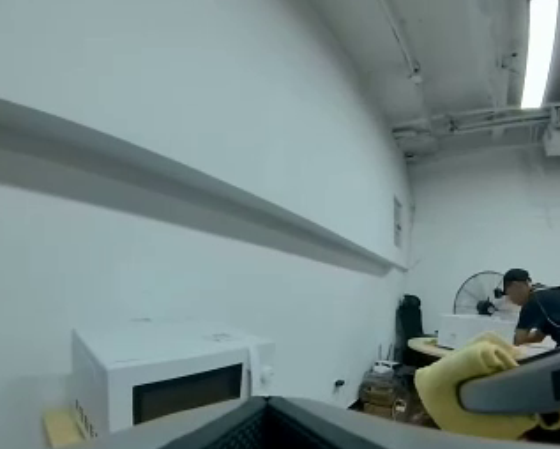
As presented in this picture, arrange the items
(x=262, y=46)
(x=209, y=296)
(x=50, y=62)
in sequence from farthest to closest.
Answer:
(x=262, y=46), (x=209, y=296), (x=50, y=62)

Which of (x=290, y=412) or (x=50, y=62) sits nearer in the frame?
(x=290, y=412)

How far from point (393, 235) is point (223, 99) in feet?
7.794

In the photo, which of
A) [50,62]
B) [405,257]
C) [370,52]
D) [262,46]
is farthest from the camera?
[405,257]

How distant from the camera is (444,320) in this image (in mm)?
1852

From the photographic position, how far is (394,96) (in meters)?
2.686

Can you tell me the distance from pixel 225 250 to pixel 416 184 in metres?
3.539

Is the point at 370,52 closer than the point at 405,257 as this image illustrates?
Yes

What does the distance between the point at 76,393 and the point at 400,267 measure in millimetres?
3320

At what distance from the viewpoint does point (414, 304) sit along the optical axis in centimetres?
309.8

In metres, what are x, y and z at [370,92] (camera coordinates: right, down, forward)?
(0.922, -1.366, 2.632)

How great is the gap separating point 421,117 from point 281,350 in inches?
118.12

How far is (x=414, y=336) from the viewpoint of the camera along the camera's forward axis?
2.861m

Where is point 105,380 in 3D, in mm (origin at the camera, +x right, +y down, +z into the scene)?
(-283, 245, 329)

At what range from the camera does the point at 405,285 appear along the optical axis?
341.0 cm

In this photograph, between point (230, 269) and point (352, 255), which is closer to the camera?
point (230, 269)

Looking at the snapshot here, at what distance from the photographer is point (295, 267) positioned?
1523mm

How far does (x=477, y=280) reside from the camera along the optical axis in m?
2.610

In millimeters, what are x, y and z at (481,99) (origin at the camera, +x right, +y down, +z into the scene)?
(2239, -1464, 2576)

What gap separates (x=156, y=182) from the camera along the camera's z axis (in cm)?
89.9

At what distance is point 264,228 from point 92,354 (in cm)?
101.7

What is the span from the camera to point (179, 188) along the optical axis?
3.202ft

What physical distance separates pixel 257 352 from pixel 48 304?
23.35 inches
